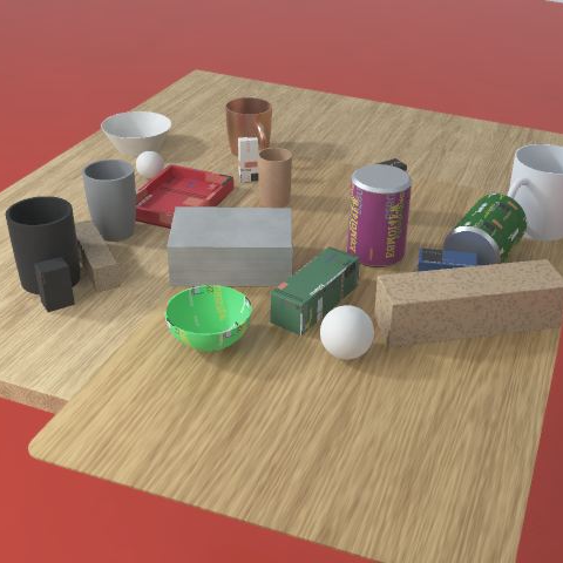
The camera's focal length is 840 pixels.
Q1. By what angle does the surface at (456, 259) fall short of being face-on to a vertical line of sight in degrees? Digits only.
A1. 2

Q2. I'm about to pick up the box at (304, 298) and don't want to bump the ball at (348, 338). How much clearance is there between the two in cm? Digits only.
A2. 2.8

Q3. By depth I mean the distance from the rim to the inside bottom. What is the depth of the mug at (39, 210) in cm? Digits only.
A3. 8.7

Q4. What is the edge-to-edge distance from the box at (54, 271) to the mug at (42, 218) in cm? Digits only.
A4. 0.7

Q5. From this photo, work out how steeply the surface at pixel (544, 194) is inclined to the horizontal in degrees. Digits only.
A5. 90

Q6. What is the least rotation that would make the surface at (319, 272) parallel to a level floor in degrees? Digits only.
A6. 0

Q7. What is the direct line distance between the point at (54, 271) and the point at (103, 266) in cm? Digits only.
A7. 6.1

